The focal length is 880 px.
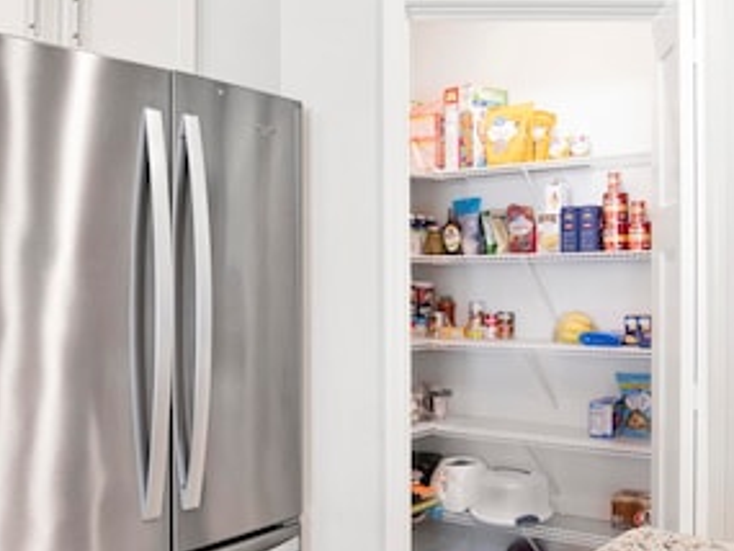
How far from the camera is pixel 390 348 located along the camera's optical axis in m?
2.39

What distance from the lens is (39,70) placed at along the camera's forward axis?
1697 mm

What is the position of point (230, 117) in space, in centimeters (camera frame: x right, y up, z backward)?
(-31, 37, -204)

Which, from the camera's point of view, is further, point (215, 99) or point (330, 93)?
point (330, 93)

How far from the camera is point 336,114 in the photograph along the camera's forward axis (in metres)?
2.42

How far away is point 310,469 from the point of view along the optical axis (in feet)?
7.96

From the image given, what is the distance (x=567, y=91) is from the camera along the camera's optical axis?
3.56 metres

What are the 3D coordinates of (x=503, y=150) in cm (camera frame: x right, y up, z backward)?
(55, 50, -353)

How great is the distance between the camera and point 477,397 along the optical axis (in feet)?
12.4

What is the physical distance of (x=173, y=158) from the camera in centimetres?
191

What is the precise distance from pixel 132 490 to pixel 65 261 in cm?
49

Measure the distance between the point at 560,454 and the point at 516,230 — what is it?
3.08ft

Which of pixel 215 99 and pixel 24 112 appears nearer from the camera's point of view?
pixel 24 112

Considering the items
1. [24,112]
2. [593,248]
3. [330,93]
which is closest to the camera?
[24,112]

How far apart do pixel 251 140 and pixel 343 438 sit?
86 cm

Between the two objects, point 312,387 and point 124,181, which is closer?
point 124,181

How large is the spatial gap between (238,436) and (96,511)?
393mm

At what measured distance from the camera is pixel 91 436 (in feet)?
5.75

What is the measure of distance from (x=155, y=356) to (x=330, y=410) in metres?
0.71

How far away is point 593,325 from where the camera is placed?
3440 millimetres

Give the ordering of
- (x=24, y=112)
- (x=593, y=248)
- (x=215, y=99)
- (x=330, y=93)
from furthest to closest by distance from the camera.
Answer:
1. (x=593, y=248)
2. (x=330, y=93)
3. (x=215, y=99)
4. (x=24, y=112)

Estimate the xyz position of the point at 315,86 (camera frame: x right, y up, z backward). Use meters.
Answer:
(-0.14, 0.52, -2.42)

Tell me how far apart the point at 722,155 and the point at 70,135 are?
167cm
